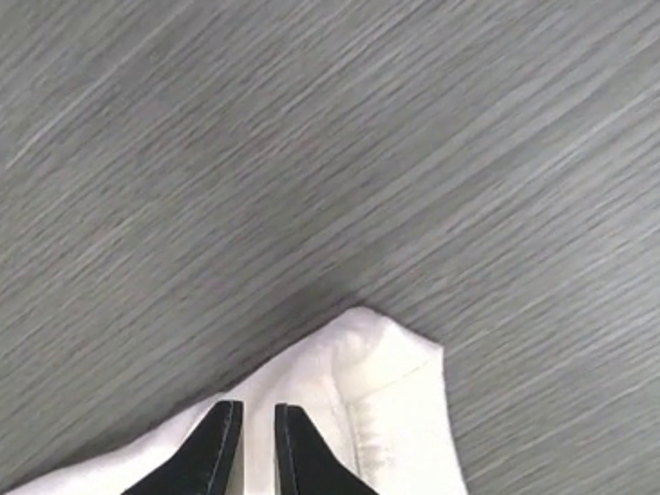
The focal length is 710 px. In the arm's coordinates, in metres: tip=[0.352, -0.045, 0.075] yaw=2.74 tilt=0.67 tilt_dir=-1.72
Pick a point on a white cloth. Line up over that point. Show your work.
White cloth: pixel (364, 376)
Where the gripper would land: (296, 355)
Gap right in the image ≈ 0.019 m
Gap up in the image ≈ -0.005 m
Image right, in the arm's axes = (cos(yaw), sin(yaw)) = (cos(2.74), sin(2.74)) = (-0.920, 0.391)
Image up, in the arm's axes = (-sin(yaw), cos(yaw)) = (-0.391, -0.920)
Move = gap right × image right + gap up × image up = 0.019 × (-0.920, 0.391) + (-0.005) × (-0.391, -0.920) = (-0.016, 0.012) m
Goal = tip + move = (0.352, -0.045) + (-0.016, 0.012) = (0.336, -0.033) m
Distance to move = √((-0.016)² + 0.012²) = 0.02000 m
Already lined up (within 0.02 m)? 0.02000 ≥ 0.02, so no
